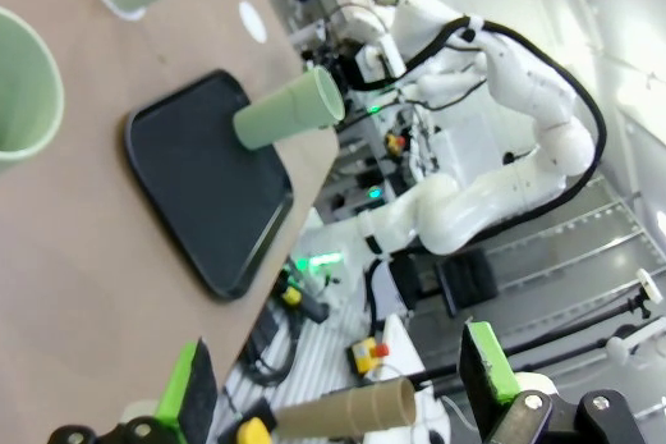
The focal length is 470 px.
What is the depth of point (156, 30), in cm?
62.7
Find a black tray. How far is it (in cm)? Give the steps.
Pixel: (219, 195)
Edges: (170, 95), (259, 266)
Size in pixels = sqrt((259 - 170)^2 + (266 - 95)^2) = 193 px
Physical size: about 26.2 cm
Distance = focal length * physical size / size in pixels = 470 * 26.2 / 193 = 63.8 cm
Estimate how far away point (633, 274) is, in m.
3.00
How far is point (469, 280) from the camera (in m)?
3.79
